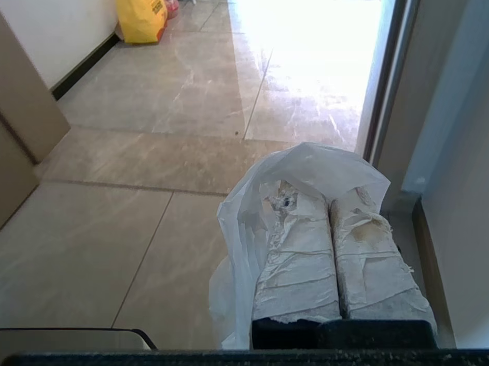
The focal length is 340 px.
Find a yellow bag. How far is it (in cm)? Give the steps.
Position in the image: (141, 16)
Opposite edges: (117, 19), (167, 19)
Span in the image = 167 - 117 = 50 px
True span ≈ 23.3 cm
Depth = focal length · true span / span in the image = 340 · 23.3 / 50 = 158.4 cm
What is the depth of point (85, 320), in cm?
73.7
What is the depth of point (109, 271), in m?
0.817
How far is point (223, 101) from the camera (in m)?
1.310
